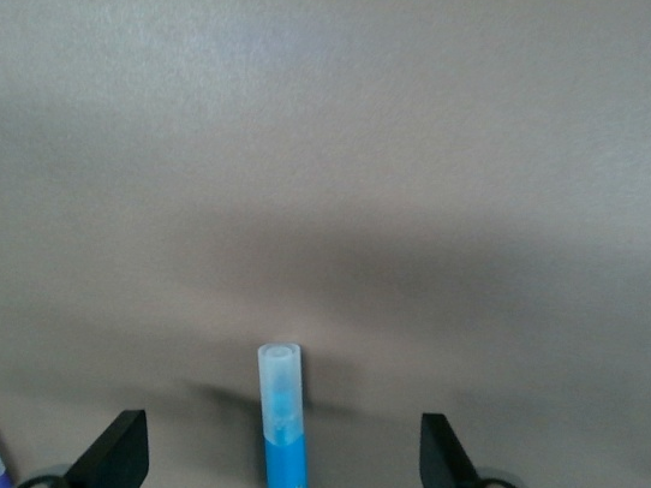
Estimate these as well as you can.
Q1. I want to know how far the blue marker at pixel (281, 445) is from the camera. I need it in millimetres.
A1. about 174 mm

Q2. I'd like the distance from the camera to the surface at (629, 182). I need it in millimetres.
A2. about 163 mm

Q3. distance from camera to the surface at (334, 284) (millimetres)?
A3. about 171 mm

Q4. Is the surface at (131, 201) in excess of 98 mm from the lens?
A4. yes

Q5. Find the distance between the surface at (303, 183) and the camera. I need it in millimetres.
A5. about 164 mm

